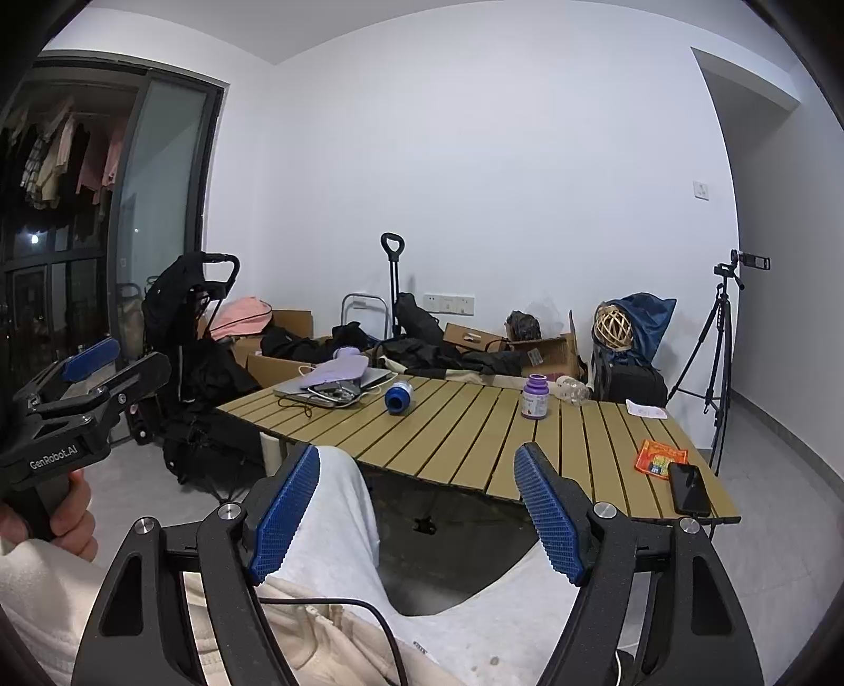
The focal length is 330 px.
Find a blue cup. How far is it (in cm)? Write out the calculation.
Position in the image: (397, 397)
Opposite edges: (398, 381), (398, 414)
Apparent size = 414 - 381 = 33 px
True size ~ 7.9 cm
Depth = focal length * true size / apparent size = 330 * 7.9 / 33 = 79.0 cm
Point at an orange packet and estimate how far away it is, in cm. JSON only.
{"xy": [659, 456], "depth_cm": 50.4}
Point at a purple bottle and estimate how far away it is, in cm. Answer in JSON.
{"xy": [537, 397], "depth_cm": 71.5}
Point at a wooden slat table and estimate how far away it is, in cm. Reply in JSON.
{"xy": [475, 438], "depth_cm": 65.4}
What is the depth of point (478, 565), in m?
0.771
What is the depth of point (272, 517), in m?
0.077
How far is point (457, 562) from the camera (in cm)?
79.6
